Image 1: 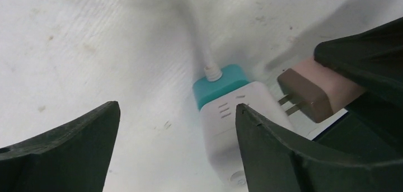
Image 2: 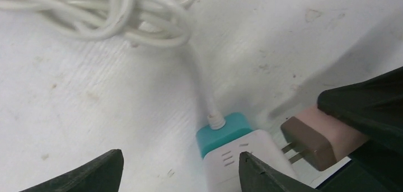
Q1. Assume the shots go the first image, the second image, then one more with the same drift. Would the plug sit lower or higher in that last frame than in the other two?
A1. lower

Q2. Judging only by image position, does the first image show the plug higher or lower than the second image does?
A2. higher

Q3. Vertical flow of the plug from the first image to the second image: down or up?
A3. down

